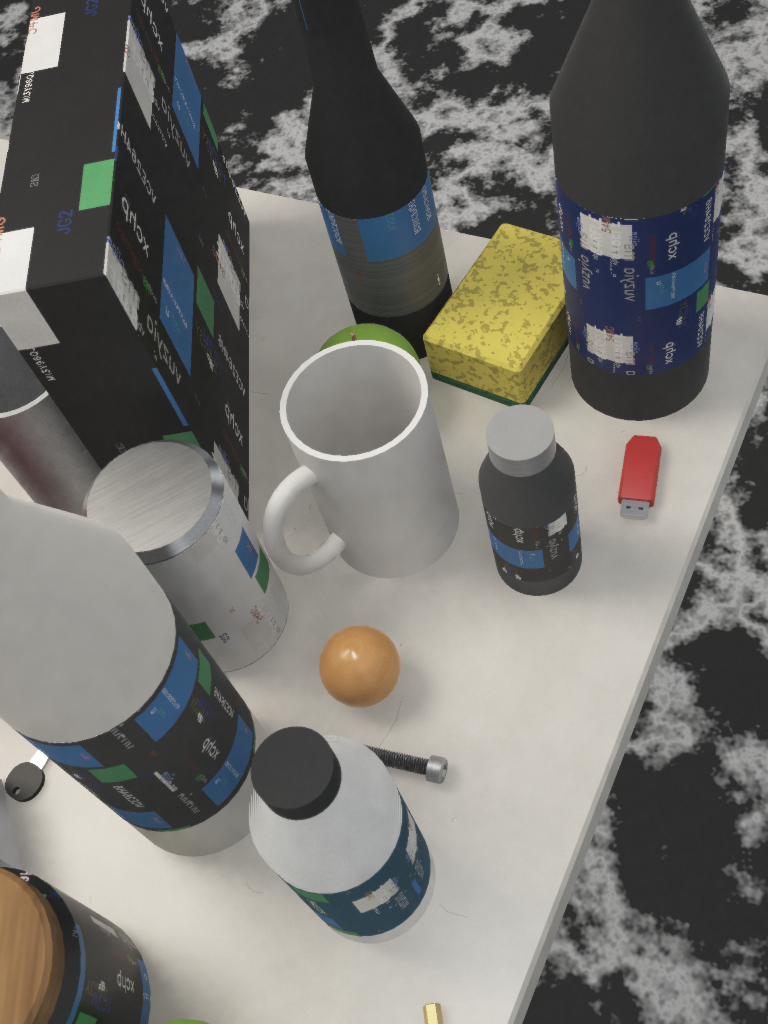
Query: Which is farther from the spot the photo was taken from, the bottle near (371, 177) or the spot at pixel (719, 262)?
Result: The spot at pixel (719, 262)
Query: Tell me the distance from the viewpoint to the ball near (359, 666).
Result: ~54.5 centimetres
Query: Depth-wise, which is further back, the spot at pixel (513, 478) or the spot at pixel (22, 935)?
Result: The spot at pixel (513, 478)
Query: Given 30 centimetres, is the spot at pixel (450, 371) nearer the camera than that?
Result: No
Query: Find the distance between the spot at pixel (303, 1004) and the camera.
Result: ~50.5 centimetres
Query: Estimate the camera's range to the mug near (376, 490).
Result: ~54.0 centimetres
